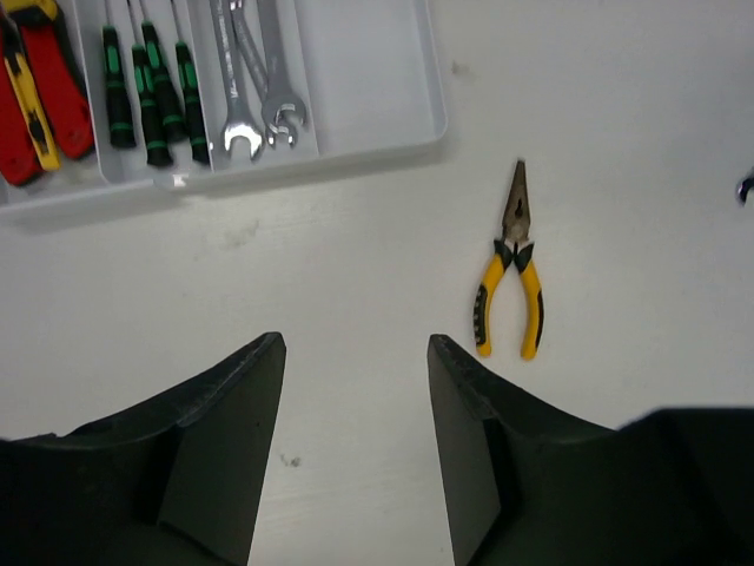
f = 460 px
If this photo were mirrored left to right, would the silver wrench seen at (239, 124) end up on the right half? yes
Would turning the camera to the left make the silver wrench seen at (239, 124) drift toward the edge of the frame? no
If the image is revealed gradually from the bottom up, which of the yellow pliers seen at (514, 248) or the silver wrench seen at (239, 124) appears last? the silver wrench
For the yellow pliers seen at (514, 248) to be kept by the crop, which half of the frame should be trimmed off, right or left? left
